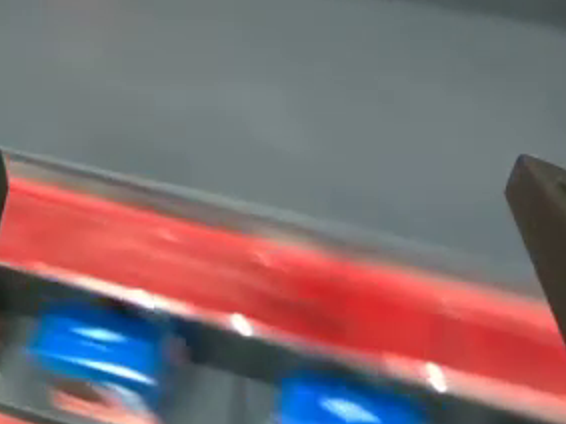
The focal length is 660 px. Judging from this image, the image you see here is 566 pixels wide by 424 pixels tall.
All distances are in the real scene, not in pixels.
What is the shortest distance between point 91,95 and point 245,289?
0.358 feet

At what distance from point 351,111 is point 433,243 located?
0.233ft

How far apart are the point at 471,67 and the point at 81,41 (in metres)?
0.18

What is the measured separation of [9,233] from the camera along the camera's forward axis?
274mm

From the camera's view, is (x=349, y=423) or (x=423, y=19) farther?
(x=349, y=423)

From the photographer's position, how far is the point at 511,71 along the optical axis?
1.033 ft

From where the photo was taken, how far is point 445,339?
0.26 m

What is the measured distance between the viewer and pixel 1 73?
0.28 m

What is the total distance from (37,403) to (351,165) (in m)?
0.43

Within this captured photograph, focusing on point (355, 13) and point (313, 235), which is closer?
point (313, 235)

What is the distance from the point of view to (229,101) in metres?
0.29

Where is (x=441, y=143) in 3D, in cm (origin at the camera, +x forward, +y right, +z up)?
(28.7, 6.6, 3.0)

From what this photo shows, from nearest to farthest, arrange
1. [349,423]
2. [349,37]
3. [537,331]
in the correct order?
1. [537,331]
2. [349,37]
3. [349,423]

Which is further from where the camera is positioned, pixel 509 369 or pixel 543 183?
pixel 509 369

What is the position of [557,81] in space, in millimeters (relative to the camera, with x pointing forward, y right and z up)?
(314, 125, 61)

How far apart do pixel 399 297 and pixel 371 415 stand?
0.26 m

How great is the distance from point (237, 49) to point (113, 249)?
111 millimetres

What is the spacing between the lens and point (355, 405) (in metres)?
0.50

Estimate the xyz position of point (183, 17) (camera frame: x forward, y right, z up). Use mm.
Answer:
(315, -50, 96)

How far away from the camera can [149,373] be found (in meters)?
0.47

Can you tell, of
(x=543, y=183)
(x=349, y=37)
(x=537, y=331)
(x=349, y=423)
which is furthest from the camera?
(x=349, y=423)

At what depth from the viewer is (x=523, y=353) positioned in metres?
0.26

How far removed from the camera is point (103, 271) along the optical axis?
10.86 inches
